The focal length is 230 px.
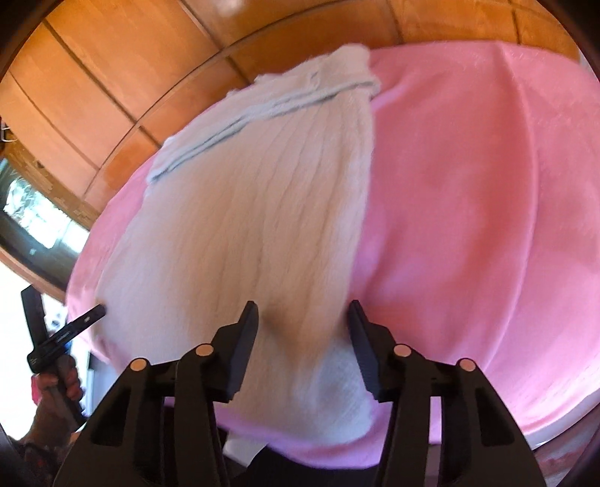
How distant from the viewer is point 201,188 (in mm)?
262

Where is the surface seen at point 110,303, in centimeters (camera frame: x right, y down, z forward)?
(-28.7, 8.0, 26.4)

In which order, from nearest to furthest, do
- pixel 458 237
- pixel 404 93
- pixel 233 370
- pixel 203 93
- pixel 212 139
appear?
pixel 233 370 < pixel 458 237 < pixel 404 93 < pixel 212 139 < pixel 203 93

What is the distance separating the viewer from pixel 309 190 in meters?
0.170

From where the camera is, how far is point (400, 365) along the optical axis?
0.227 ft

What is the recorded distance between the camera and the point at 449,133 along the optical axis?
148mm

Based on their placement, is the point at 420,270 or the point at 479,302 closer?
the point at 479,302

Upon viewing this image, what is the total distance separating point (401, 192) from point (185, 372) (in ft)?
0.511

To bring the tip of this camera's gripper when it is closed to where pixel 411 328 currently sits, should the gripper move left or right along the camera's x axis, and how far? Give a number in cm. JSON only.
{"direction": "right", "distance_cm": 5.8}

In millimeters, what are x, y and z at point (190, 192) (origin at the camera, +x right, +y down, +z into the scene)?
(-140, -78, 274)

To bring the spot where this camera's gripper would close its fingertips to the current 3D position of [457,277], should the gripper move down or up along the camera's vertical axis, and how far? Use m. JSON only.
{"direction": "up", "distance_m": 0.023}

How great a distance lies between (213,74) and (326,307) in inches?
25.16

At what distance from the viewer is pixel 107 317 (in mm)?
255

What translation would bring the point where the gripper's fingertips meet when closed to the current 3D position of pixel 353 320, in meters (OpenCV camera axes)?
(0.026, -0.004, -0.025)

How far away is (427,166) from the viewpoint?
143 millimetres

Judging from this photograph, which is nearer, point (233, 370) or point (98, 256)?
point (233, 370)

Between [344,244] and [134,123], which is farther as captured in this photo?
[134,123]

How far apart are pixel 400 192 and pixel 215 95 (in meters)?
0.616

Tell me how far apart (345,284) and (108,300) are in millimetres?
365

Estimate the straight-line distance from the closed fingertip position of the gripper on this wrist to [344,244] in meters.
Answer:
0.050

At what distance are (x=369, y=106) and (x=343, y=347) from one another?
0.214m

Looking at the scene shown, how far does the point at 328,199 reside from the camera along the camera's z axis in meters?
0.157

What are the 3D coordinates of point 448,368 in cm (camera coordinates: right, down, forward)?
(5.8, 4.5, 6.6)

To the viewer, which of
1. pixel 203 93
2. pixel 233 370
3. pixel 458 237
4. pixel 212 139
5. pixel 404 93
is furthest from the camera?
pixel 203 93

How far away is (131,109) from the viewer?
0.503 meters

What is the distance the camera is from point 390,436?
4.4 centimetres

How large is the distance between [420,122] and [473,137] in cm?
5.3
